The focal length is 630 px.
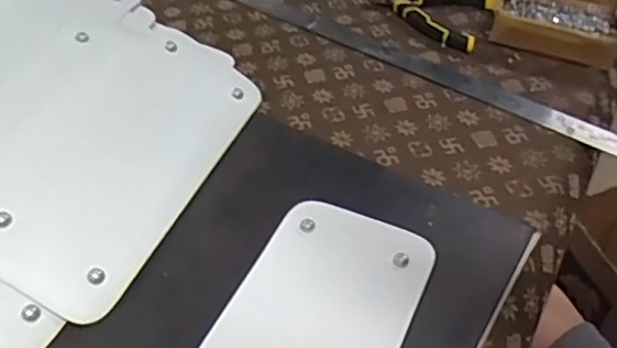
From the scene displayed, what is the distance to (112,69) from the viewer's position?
555 millimetres

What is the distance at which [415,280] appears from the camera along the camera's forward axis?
460 mm

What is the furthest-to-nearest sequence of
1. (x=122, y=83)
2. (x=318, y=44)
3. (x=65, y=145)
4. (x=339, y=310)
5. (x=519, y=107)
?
(x=318, y=44) → (x=519, y=107) → (x=122, y=83) → (x=65, y=145) → (x=339, y=310)

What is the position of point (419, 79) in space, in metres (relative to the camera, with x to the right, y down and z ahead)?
(0.114, -0.097, 0.646)

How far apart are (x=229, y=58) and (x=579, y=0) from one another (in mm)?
421

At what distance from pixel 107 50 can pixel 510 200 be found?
0.38 m

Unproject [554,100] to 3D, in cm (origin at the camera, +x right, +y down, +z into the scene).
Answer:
(24.7, -7.3, 63.0)

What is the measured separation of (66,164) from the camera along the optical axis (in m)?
0.48

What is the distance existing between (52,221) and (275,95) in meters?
0.26

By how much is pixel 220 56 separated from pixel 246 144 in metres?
0.12

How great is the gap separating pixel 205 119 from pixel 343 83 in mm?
159

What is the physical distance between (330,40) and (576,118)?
0.27 m

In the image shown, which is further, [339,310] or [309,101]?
[309,101]

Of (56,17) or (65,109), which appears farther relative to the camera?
(56,17)

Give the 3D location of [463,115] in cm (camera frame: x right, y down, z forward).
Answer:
(15.1, -5.7, 61.2)

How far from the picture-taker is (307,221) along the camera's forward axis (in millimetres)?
491

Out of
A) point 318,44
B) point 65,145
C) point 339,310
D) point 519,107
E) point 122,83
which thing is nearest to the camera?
point 339,310

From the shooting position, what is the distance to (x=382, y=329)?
430mm

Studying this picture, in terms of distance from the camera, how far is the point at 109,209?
478 millimetres

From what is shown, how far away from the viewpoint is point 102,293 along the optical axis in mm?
444

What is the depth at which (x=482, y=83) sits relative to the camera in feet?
2.12

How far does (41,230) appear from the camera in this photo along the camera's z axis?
44.6 cm

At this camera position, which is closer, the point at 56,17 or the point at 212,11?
the point at 56,17
